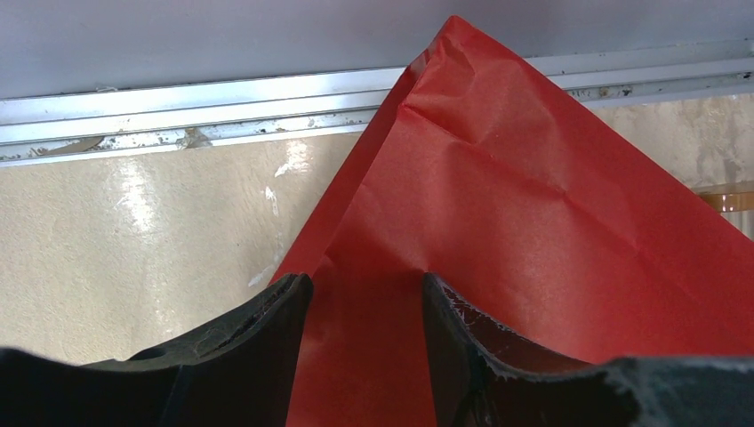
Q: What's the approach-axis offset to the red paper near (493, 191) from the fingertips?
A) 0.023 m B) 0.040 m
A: B
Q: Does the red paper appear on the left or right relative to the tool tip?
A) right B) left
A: A
